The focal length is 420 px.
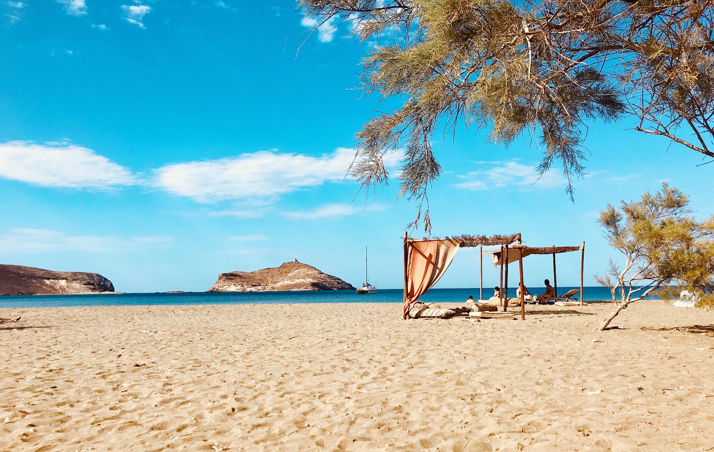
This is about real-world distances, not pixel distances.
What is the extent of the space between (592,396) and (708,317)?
10.9 meters

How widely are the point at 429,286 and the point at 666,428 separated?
26.9 feet

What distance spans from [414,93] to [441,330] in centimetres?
589

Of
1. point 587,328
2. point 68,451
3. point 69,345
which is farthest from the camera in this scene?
point 587,328

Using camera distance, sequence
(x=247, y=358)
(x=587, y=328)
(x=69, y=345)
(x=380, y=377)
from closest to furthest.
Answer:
(x=380, y=377) → (x=247, y=358) → (x=69, y=345) → (x=587, y=328)

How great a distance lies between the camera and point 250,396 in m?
4.14

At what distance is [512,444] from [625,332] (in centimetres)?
705

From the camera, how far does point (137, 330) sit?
10.0m

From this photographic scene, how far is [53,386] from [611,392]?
589 cm

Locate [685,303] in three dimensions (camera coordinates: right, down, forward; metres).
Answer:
(12.34, 2.91, 15.72)

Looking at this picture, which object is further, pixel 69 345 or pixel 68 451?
pixel 69 345

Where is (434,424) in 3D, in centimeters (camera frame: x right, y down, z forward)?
(63, 160, 338)

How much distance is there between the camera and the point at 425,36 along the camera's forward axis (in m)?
4.25

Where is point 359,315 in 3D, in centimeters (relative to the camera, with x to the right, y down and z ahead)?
(8, 292, 1373)

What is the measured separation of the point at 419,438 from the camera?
312cm

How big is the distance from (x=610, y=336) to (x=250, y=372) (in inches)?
266

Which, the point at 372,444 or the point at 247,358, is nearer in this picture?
the point at 372,444

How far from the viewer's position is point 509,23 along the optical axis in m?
3.89

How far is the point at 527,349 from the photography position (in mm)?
6594

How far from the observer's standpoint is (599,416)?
139 inches

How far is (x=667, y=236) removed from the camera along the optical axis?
7.34 meters

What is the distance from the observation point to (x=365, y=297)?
182 feet

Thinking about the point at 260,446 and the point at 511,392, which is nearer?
the point at 260,446
